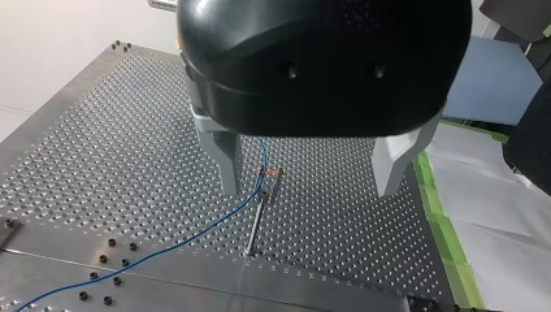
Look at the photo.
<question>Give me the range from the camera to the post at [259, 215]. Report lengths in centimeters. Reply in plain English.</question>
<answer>The range from the camera to the post at [259, 215] is 56.4 centimeters.</answer>
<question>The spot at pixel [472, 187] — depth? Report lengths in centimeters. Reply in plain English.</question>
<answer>The depth of the spot at pixel [472, 187] is 90.1 centimeters.</answer>
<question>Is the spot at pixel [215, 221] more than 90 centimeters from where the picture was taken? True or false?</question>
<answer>False.</answer>
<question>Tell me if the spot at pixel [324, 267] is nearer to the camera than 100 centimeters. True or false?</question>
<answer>True.</answer>
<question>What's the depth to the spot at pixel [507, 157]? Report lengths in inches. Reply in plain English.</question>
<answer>The spot at pixel [507, 157] has a depth from the camera of 43.3 inches.</answer>
